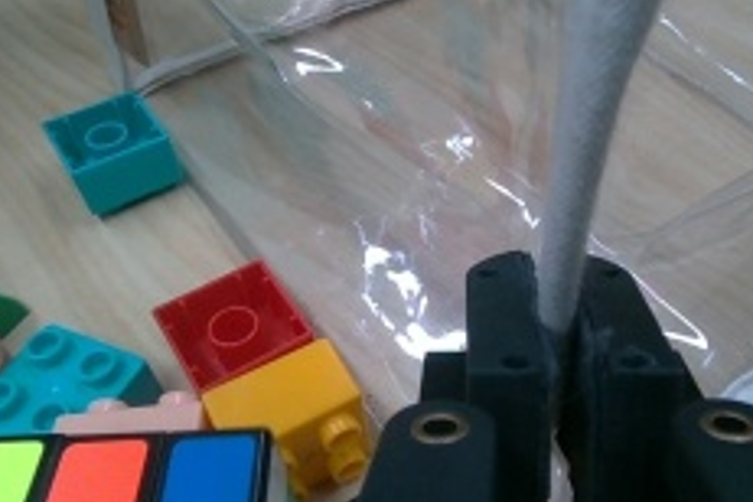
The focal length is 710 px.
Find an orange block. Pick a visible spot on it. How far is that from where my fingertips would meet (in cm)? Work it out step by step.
Where the fingertips would meet: pixel (540, 302), depth ~ 11.2 cm
Orange block: pixel (295, 399), depth ~ 15.7 cm
Forward = object depth - fingertip depth = 15.7 - 11.2 = 4.5 cm
Right of the fingertips ~ -5.1 cm
Down from the fingertips ~ 2.4 cm
Straight-line distance = sqrt(forward**2 + right**2 + down**2) = sqrt(4.5**2 + (-5.1)**2 + 2.4**2) = 7.2 cm
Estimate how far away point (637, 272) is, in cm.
23.1
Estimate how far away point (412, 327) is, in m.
0.21
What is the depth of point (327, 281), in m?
0.22
